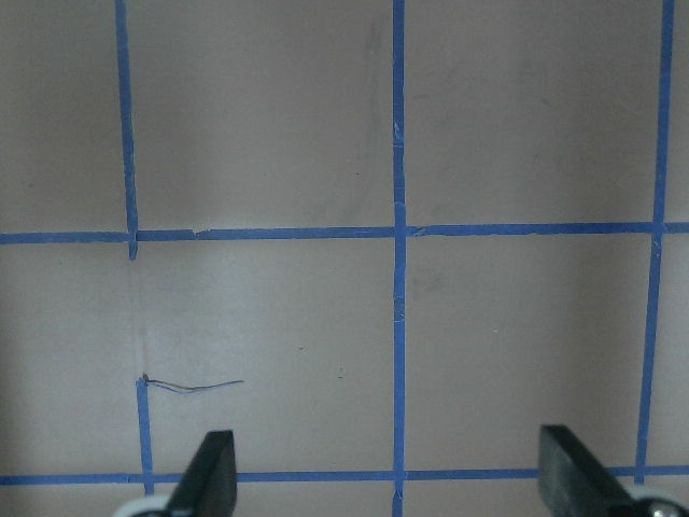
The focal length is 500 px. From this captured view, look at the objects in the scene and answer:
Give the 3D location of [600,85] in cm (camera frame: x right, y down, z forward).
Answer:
(22.6, -15.4, 44.5)

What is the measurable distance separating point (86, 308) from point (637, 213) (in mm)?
520

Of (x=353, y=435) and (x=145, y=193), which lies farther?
(x=353, y=435)

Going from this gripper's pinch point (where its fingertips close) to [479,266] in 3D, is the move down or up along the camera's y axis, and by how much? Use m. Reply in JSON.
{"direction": "up", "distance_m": 0.050}

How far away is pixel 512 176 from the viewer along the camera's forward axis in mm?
455

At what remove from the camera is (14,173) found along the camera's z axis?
455 millimetres

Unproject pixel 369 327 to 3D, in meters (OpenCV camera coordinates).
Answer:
(0.022, 0.066, 0.473)

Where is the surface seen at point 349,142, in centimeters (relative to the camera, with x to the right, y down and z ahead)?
(0.2, -10.4, 45.1)

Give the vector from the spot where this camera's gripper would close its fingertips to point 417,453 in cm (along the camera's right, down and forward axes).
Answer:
(5.7, 13.3, 32.9)

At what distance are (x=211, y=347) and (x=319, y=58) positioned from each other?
283 mm

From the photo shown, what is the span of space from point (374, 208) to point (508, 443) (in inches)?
10.38

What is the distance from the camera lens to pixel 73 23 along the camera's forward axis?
438mm

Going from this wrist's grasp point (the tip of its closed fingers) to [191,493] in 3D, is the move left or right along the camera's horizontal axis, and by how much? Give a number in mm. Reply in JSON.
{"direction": "left", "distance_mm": 47}

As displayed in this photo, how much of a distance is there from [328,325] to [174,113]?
0.781 ft

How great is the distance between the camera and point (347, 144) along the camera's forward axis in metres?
0.45

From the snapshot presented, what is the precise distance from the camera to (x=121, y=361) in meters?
0.48

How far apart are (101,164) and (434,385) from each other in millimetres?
371

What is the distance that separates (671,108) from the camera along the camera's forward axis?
0.45m

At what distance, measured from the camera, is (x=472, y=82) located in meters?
0.45

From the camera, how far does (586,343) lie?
1.559 ft

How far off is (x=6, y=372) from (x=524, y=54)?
1.856 ft

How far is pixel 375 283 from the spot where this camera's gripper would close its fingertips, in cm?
31.0

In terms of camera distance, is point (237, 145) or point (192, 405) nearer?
point (237, 145)

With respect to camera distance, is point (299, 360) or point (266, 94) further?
point (299, 360)

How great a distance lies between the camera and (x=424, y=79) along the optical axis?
44.4cm
